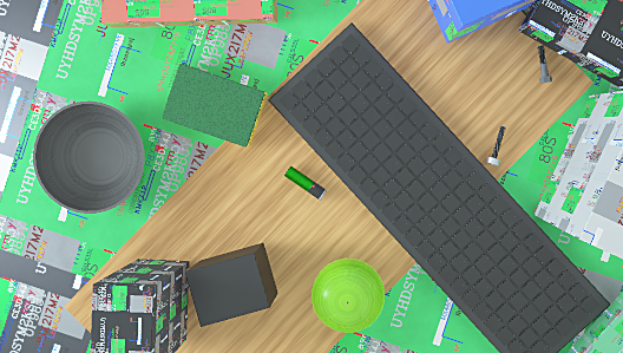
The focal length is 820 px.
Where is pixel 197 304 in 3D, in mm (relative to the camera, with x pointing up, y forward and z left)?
(-135, 881, 120)

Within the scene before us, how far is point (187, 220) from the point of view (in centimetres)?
95.5

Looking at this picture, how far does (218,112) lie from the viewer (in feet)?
3.003

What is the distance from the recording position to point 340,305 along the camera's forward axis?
0.872 meters

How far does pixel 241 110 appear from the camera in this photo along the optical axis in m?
0.913

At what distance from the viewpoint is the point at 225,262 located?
0.876 m

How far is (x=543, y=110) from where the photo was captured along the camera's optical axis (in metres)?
0.917

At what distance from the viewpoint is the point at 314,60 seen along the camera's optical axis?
3.016 ft

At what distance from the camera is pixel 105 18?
90.7cm

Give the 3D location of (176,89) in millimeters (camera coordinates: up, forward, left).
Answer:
(98, 917, 151)

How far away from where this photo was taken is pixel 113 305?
807mm
